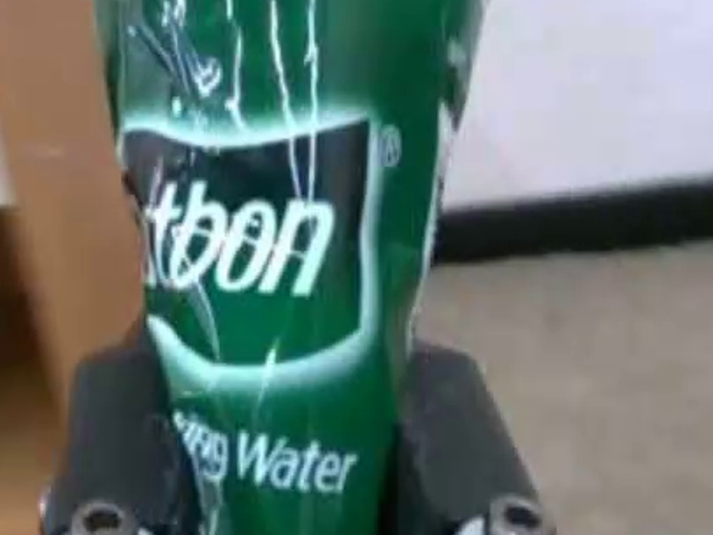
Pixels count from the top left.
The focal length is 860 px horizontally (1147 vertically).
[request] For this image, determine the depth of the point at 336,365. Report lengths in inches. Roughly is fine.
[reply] 4 inches
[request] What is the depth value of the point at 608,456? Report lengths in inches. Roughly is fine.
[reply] 27 inches
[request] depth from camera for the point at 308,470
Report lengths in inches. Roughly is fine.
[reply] 4 inches
